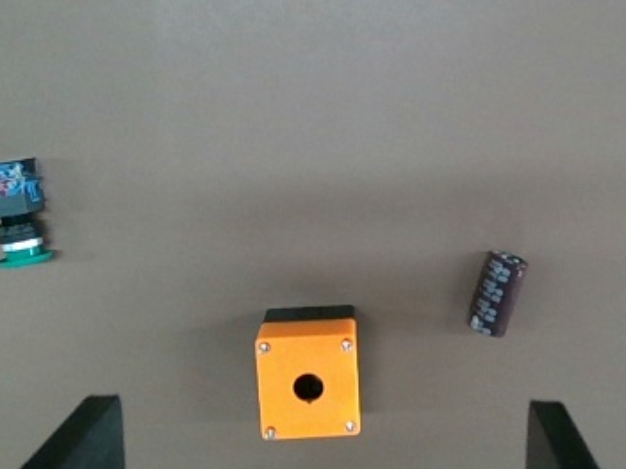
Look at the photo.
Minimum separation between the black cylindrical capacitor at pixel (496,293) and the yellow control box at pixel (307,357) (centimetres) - 9.1cm
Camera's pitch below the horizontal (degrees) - 75 deg
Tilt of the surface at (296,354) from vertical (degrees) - 86 deg
